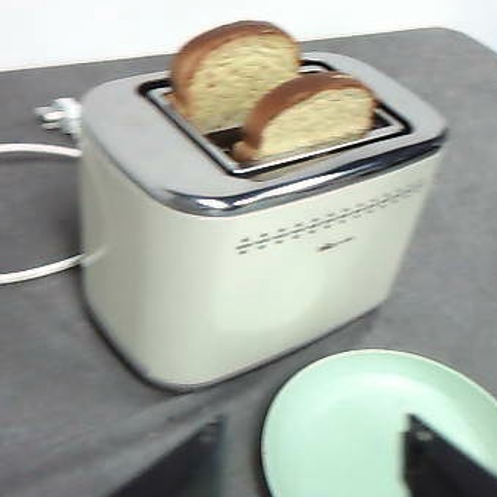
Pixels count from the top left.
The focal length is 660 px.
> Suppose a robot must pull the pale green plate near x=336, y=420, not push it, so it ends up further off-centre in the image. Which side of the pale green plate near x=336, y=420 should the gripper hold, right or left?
right
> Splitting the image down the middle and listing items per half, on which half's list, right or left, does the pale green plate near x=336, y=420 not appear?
left
